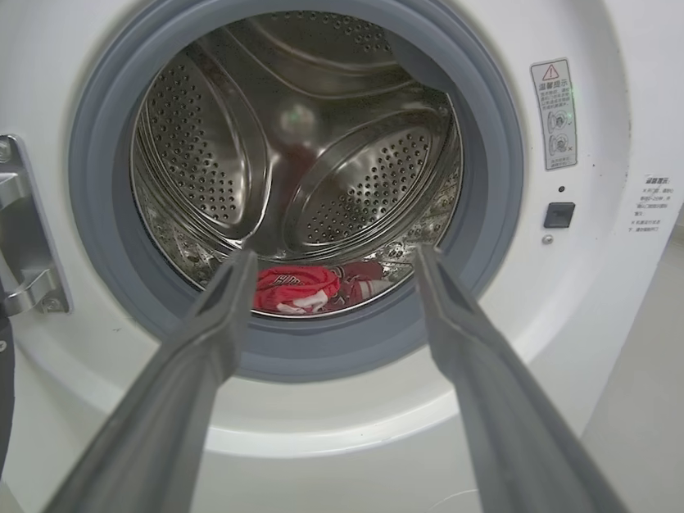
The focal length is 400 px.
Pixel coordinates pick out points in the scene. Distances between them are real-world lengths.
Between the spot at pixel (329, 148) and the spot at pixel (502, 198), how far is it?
roughly 40.7 centimetres
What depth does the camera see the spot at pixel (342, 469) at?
roughly 42.8 centimetres
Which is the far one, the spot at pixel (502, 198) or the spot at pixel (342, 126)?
the spot at pixel (342, 126)
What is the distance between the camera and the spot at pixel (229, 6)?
roughly 23.1 centimetres
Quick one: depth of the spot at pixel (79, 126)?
roughly 25.8 centimetres
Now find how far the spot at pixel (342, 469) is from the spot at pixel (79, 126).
roughly 39.0 centimetres
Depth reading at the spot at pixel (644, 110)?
roughly 26.9 centimetres
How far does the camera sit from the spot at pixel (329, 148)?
roughly 66.6 centimetres
